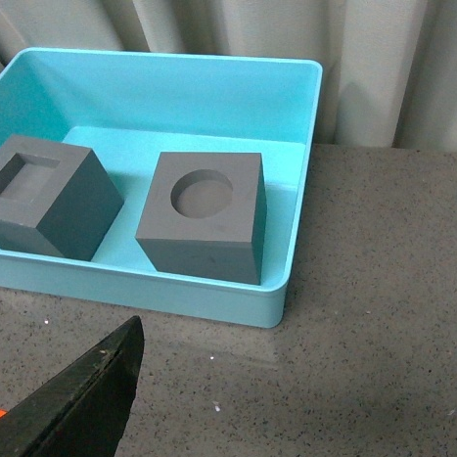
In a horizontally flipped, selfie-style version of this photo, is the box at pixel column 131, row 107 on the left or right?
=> Right
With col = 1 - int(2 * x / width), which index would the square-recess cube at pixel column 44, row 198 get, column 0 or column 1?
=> Column 1
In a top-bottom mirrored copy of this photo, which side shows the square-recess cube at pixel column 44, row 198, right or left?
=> Left
